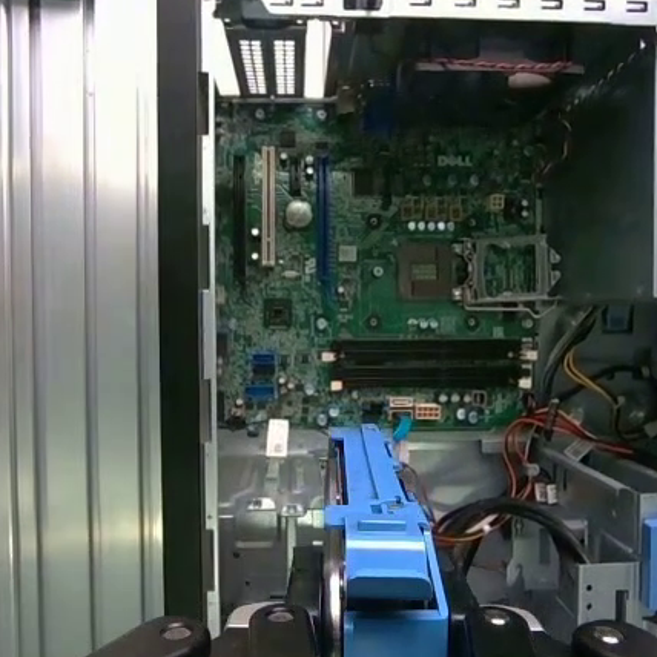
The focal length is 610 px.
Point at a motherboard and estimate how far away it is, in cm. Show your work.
Position in the image: (384, 260)
Edges: (384, 423), (386, 135)
Size in pixels = √((386 - 384)² + (423 - 135)²) = 288 px
Real size ≈ 21.7 cm
Depth = focal length · real size / size in pixels = 610 · 21.7 / 288 = 46.0 cm
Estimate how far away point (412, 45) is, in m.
0.321
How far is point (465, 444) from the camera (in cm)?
47.9
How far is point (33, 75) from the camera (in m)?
0.452
